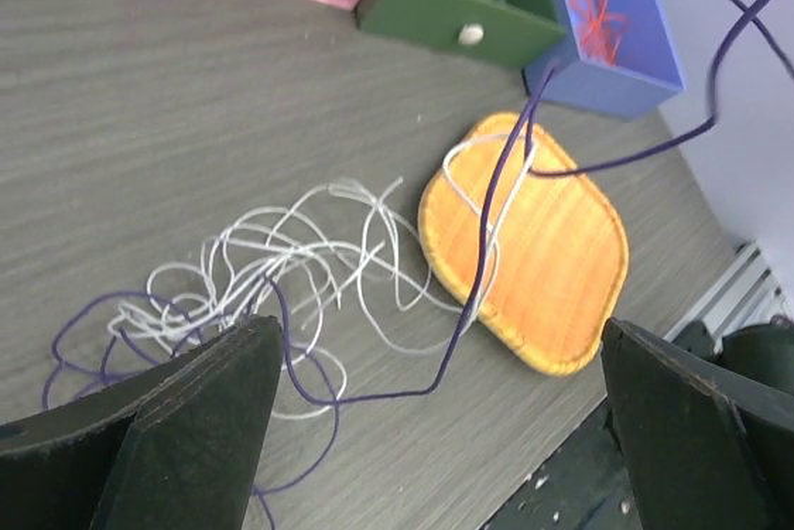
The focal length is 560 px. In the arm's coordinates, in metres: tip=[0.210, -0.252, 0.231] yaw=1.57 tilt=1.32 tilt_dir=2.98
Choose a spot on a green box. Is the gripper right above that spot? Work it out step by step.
Green box: at (406, 4)
Where the gripper would land: (236, 416)
Gap right in the image ≈ 0.071 m
Gap up in the image ≈ 0.313 m
Image right, in the arm's axes = (cos(yaw), sin(yaw)) = (cos(1.57), sin(1.57)) = (0.001, 1.000)
Image up, in the arm's axes = (-sin(yaw), cos(yaw)) = (-1.000, 0.001)
Move = gap right × image right + gap up × image up = 0.071 × (0.001, 1.000) + 0.313 × (-1.000, 0.001) = (-0.313, 0.071) m
New position = tip + move = (0.210, -0.252) + (-0.313, 0.071) = (-0.103, -0.181) m
Length of the move = √((-0.313)² + 0.071²) = 0.321 m
Lined up (within 0.02 m)? 0.321 ≥ 0.02, so no
